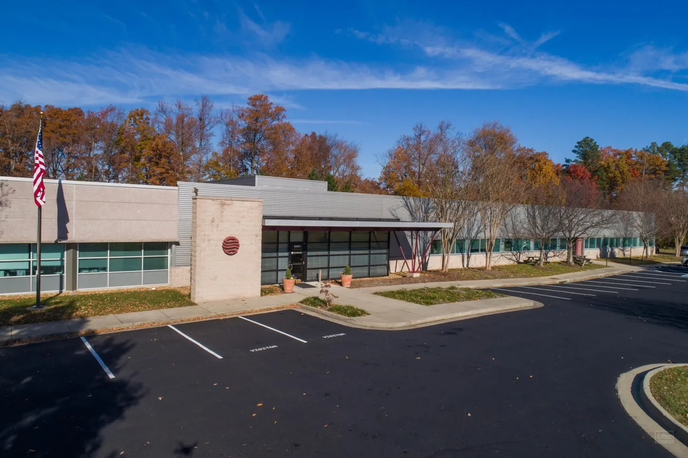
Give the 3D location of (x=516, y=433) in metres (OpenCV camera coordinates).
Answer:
(2.79, 3.32, 7.05)

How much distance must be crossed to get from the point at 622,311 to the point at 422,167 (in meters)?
20.7

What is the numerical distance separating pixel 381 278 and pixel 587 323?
12299mm

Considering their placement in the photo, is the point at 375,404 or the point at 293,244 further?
the point at 293,244

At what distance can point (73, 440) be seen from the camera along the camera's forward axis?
6594 mm

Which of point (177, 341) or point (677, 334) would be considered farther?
point (677, 334)

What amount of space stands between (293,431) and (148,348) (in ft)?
20.5

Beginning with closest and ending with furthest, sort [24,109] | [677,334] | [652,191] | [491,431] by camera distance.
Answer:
1. [491,431]
2. [677,334]
3. [24,109]
4. [652,191]

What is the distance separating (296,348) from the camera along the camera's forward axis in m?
11.7

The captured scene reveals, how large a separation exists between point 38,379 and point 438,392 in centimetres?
830

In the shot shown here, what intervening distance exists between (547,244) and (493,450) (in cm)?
3809

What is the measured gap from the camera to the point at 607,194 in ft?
244

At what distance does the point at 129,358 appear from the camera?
1055 centimetres

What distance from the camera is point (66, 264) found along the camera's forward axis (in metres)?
18.7

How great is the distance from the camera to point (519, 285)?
87.5ft

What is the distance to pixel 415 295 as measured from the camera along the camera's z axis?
19984 millimetres

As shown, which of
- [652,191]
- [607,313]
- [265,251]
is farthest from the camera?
[652,191]

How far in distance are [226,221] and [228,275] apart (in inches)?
88.4

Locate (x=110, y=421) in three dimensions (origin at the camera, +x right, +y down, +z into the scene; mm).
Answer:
(-3885, 3197, 7223)

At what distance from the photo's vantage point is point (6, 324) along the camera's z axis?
13.0 meters

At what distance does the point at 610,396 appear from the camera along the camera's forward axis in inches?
347

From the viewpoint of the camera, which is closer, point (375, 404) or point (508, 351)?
point (375, 404)

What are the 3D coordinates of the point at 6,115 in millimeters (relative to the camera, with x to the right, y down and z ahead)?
(-29322, -9888, 37750)
